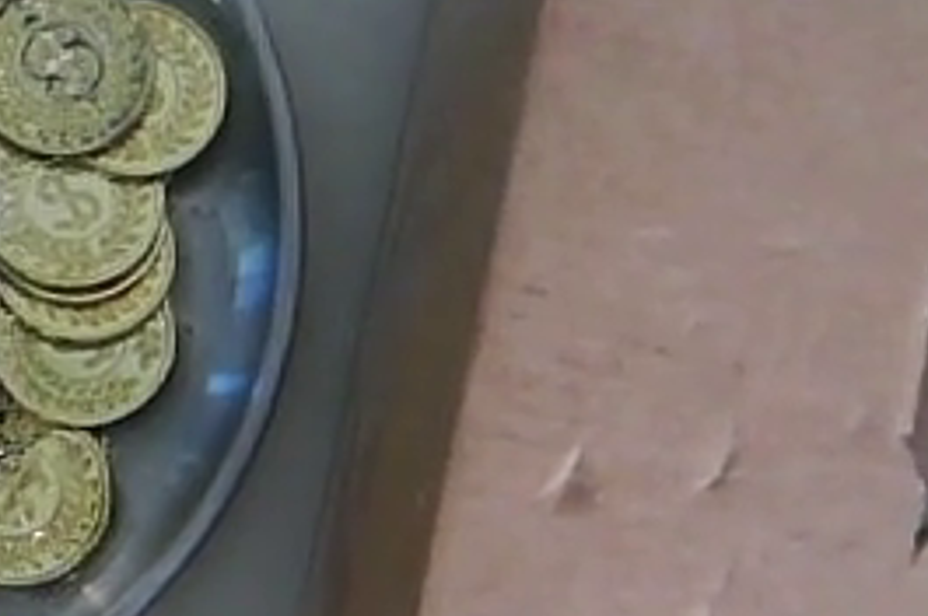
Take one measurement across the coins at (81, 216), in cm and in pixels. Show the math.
Actual span ≈ 2.2 cm
Edge pixels: (74, 289), (86, 170)
Span in the image = sqrt((86 - 74)^2 + (289 - 170)^2) = 120 px
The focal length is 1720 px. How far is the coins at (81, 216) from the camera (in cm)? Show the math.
Depth = focal length * actual span / span in the image = 1720 * 2.2 / 120 = 31.5 cm
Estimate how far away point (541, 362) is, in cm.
22.7
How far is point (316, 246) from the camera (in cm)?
33.4
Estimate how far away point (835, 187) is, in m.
0.234
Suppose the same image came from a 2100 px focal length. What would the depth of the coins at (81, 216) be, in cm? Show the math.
Depth = focal length * actual span / span in the image = 2100 * 2.2 / 120 = 38.5 cm
